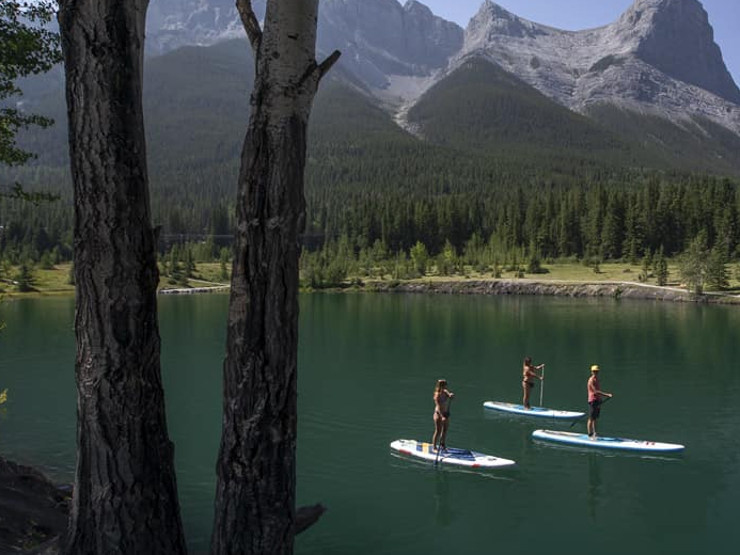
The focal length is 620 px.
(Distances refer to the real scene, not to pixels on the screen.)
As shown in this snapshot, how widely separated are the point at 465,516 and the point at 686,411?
42.1 feet

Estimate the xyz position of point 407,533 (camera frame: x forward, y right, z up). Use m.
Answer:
(13.43, 0.87, -5.52)

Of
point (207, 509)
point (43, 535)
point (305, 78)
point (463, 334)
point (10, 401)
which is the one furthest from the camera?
point (463, 334)

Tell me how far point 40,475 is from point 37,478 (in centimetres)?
61

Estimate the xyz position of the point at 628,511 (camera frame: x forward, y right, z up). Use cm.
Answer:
(1398, 618, -562)

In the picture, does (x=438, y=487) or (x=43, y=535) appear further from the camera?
(x=438, y=487)

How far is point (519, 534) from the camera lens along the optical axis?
43.1 feet

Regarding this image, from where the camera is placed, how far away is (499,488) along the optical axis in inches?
626

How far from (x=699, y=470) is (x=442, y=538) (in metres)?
8.35

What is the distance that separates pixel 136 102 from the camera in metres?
4.80

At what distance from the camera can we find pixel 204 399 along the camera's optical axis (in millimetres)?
27669

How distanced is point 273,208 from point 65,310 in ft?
248

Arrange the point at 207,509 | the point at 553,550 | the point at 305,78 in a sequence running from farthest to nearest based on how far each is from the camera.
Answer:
the point at 207,509
the point at 553,550
the point at 305,78

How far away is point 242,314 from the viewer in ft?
15.1

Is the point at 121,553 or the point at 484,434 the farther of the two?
the point at 484,434

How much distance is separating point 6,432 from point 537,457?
17.2 meters

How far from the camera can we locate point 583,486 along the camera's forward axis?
617 inches

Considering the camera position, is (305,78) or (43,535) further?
(43,535)

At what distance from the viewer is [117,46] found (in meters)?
4.59

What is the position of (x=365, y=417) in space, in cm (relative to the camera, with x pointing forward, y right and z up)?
(2334, -2, -522)

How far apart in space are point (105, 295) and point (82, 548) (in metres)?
1.84

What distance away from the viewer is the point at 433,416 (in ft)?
76.1

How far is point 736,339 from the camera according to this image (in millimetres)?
39274
